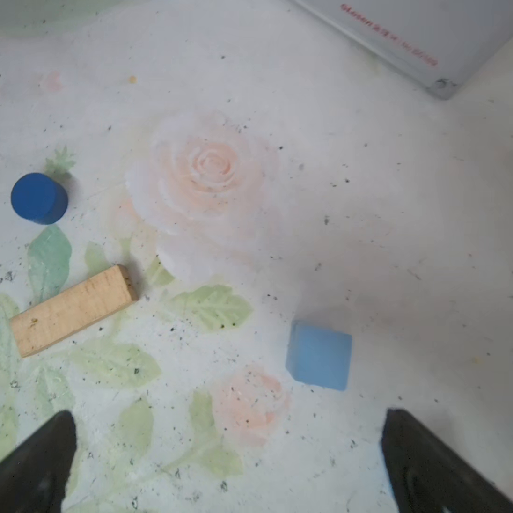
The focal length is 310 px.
The tan plank @ column 103, row 295 width?
Answer:
I'd put it at 2.5 centimeters.
what is distance of the tan plank @ column 103, row 295 to the camera
Answer:
About 19.8 centimeters from the camera.
How far away does the blue slab @ column 318, row 357 sit from the point where this was shot?
Answer:
17.7 centimeters or so.
How long is the tan plank @ column 103, row 295 at its longest point?
Answer:
I'd put the tan plank @ column 103, row 295 at 7.8 centimeters.
